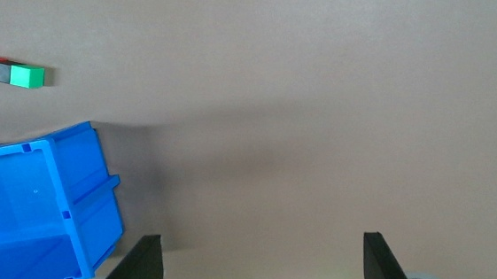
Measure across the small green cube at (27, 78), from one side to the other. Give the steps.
True size: about 3.9 cm
Edges: (27, 65), (27, 87)
Apparent size = 87 - 65 = 22 px
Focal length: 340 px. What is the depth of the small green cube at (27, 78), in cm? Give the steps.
Distance from the camera = focal length * true size / apparent size = 340 * 3.9 / 22 = 60.3 cm
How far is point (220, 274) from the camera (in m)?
0.72
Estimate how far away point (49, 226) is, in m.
0.70
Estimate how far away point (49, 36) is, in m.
0.63
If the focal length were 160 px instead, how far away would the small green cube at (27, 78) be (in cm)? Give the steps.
Distance from the camera = focal length * true size / apparent size = 160 * 3.9 / 22 = 28.4 cm
